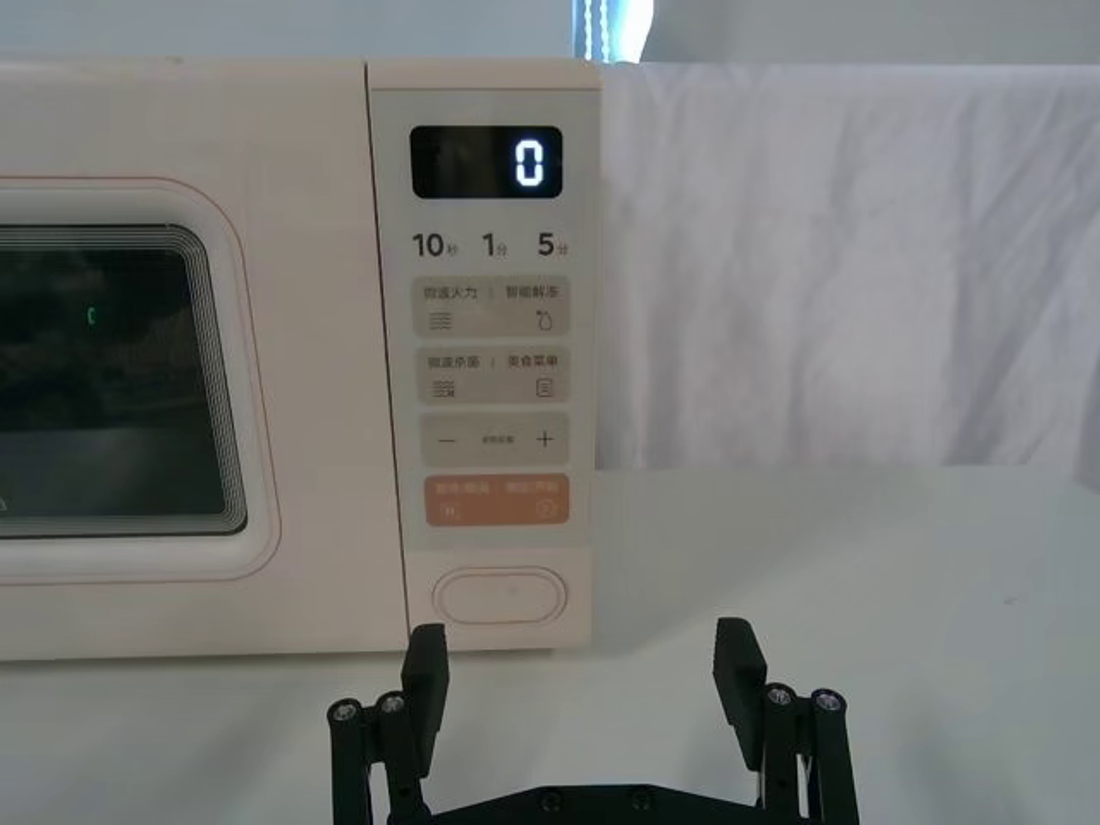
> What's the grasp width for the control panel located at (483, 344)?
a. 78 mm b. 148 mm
a. 78 mm
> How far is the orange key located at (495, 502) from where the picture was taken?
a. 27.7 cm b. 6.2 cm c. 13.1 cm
a. 27.7 cm
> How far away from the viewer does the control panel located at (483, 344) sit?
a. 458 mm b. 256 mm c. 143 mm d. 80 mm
b. 256 mm
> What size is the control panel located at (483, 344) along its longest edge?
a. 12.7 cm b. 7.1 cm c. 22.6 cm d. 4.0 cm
c. 22.6 cm
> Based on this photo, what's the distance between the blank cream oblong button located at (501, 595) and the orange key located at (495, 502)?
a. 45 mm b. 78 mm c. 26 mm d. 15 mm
a. 45 mm
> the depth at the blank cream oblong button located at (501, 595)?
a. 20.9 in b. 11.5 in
b. 11.5 in
